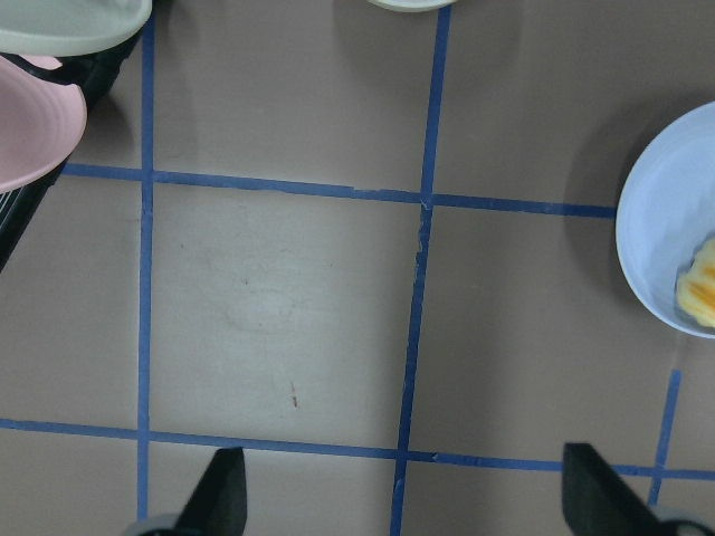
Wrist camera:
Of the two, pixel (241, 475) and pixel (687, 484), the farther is pixel (687, 484).
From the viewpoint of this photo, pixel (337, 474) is 48.8 cm away.
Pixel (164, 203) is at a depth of 44.7 cm.
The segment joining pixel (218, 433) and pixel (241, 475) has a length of 36.6 cm.
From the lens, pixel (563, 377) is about 47.2 cm away.
